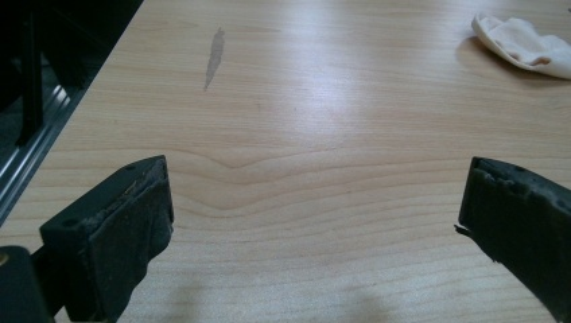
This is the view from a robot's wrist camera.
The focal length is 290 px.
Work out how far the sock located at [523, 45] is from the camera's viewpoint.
about 10.4 inches
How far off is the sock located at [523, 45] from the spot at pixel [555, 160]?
about 5.8 inches
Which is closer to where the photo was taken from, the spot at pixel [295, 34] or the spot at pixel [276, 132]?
the spot at pixel [276, 132]
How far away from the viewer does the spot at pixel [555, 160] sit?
about 7.0 inches
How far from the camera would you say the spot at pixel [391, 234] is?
about 5.1 inches
